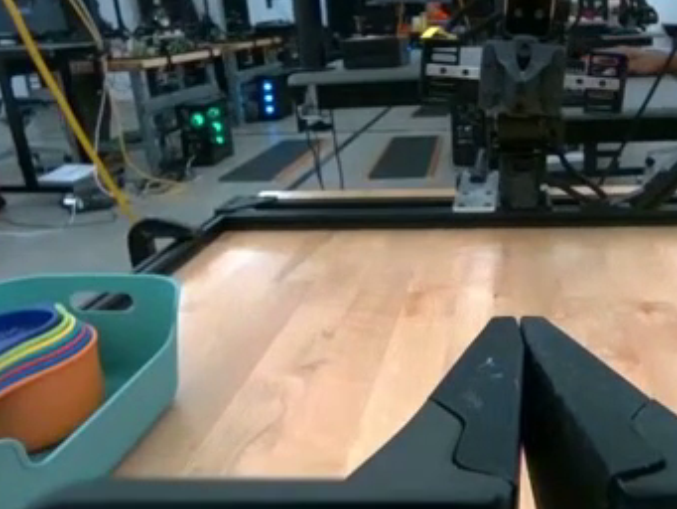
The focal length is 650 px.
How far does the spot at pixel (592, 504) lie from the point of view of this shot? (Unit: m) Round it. roughly 0.06 m
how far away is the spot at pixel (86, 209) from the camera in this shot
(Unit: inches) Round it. roughly 165 in
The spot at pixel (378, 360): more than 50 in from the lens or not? no
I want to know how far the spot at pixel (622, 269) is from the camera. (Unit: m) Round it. roughly 0.58 m
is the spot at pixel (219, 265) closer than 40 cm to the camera no
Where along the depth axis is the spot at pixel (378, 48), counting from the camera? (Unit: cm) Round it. roughly 116 cm
